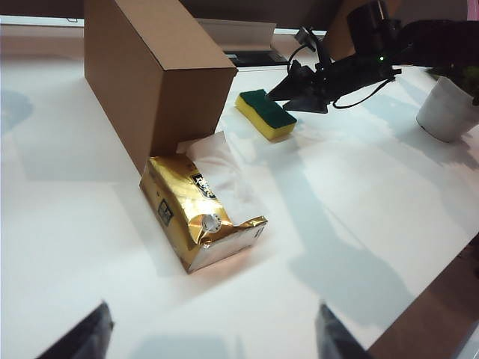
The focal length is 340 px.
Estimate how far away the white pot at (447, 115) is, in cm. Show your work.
Physical span ≈ 13.0 cm
Edge pixels: (433, 135), (465, 92)
Span in the image = √((465 - 433)² + (135 - 92)²) = 54 px
Distance from the camera = focal length × physical span / span in the image = 340 × 13.0 / 54 = 81.9 cm
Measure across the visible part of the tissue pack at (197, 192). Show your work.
Physical span ≈ 14.0 cm
Edge pixels: (177, 154), (231, 255)
Span in the image = √((231 - 177)² + (255 - 154)²) = 115 px
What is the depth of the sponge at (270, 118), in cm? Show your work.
Physical span ≈ 11.1 cm
Edge pixels: (244, 92), (286, 134)
Span in the image = √((286 - 244)² + (134 - 92)²) = 59 px
Distance from the camera = focal length × physical span / span in the image = 340 × 11.1 / 59 = 64.0 cm
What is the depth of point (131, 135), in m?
0.445
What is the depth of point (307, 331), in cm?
39.3
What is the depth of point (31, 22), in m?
0.592
